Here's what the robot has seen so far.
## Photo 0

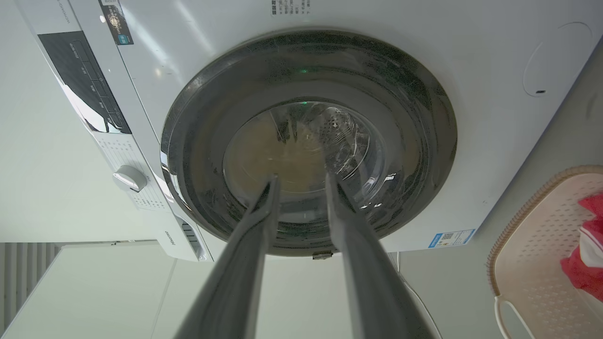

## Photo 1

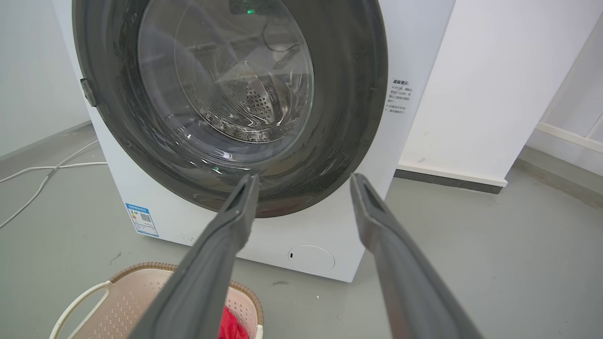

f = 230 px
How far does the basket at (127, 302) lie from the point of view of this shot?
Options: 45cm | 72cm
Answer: 45cm
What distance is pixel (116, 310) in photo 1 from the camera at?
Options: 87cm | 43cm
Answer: 43cm
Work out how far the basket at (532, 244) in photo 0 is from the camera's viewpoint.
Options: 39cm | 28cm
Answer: 39cm
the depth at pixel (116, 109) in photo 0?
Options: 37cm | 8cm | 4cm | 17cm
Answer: 37cm
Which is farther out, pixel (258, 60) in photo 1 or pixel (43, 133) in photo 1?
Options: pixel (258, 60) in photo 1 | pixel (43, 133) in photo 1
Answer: pixel (43, 133) in photo 1
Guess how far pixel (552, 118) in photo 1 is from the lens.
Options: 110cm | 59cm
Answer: 110cm
